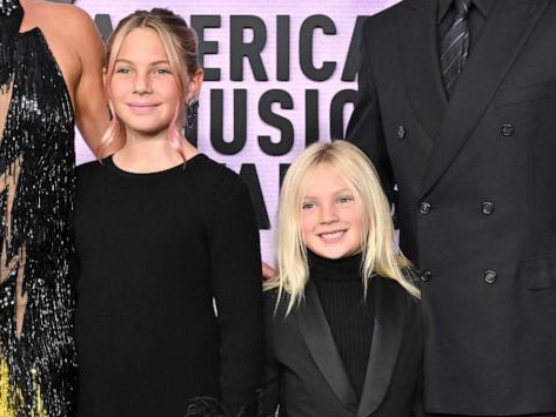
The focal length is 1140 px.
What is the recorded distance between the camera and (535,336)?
2.00 metres

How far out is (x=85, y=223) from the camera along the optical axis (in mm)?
2009

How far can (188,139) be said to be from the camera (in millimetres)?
2870

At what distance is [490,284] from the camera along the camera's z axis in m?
2.01

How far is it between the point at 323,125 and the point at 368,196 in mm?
839

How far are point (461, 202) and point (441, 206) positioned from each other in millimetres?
37

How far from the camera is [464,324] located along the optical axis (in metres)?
2.03

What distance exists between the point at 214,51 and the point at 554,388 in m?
1.29

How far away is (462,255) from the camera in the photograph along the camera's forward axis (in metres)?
2.03

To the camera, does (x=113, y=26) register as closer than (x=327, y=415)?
No

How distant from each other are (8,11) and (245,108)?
0.94 m

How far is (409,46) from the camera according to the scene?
6.97 ft

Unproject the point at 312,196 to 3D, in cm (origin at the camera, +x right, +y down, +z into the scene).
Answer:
(6, -2, 208)

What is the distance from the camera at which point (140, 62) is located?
2026 mm

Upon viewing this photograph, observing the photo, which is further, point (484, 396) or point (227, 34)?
point (227, 34)

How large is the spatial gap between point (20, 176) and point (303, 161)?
517 mm

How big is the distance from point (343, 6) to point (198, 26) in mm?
371

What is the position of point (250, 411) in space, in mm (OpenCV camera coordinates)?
(-46, 347, 1961)

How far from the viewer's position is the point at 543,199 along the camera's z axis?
1986 mm

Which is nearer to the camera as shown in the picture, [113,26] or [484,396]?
[484,396]

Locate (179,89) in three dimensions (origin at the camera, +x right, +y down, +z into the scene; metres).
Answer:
(-0.18, -0.21, 2.04)
